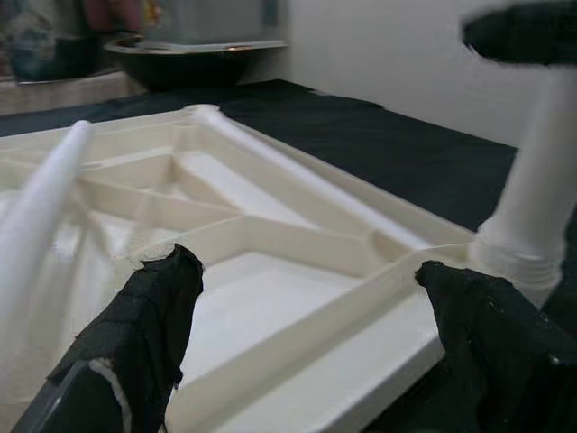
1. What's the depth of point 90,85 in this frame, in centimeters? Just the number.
96.6
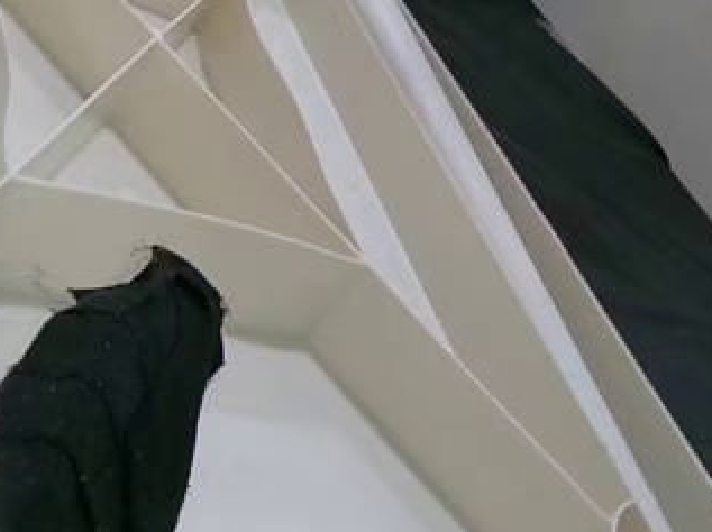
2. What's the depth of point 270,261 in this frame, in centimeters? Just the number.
22.3
